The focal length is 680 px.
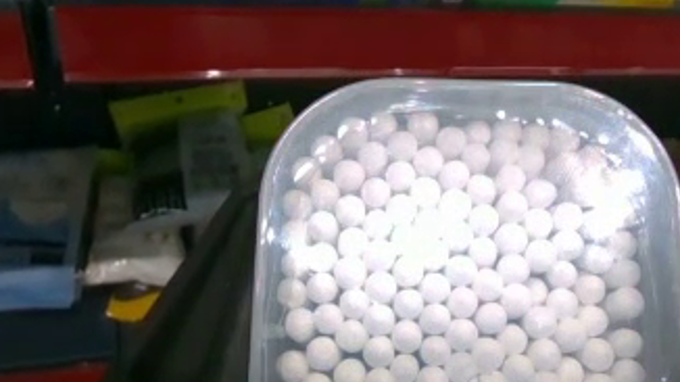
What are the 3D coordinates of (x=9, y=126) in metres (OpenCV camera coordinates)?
(-0.370, -0.072, 0.806)

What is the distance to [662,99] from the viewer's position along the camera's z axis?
0.95 metres

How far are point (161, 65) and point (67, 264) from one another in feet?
1.23

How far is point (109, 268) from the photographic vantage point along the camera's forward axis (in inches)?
27.57

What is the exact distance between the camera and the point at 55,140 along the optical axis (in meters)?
0.82

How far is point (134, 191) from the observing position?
0.75m

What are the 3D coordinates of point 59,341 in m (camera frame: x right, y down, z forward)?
(-0.272, 0.147, 0.687)

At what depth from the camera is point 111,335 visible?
0.70 m

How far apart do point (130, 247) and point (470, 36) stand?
1.444 feet

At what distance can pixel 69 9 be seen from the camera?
0.37m

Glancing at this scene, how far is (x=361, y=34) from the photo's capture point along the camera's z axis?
1.326 feet

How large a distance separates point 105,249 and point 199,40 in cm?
38.7

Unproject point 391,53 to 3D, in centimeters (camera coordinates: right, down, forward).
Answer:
(3.0, -8.3, 41.5)

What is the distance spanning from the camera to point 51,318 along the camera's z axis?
69.9cm

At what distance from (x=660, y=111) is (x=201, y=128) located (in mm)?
648

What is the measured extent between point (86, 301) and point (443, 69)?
46.8 centimetres

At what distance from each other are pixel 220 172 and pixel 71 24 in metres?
0.36

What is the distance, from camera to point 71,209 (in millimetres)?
739
